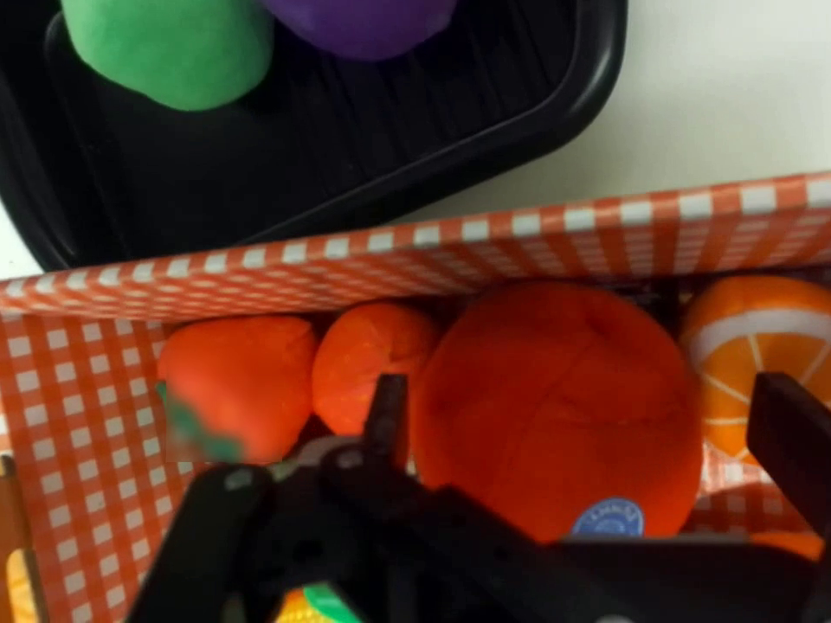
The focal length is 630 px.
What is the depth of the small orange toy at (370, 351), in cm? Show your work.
True size: about 4.5 cm
Opposite edges: (315, 412), (412, 307)
Apparent size = sqrt((412 - 315)^2 + (412 - 307)^2) = 143 px
Depth = focal length * true size / apparent size = 630 * 4.5 / 143 = 19.8 cm
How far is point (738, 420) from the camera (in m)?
0.170
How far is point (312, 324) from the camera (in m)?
0.228
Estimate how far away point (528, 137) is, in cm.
18.2
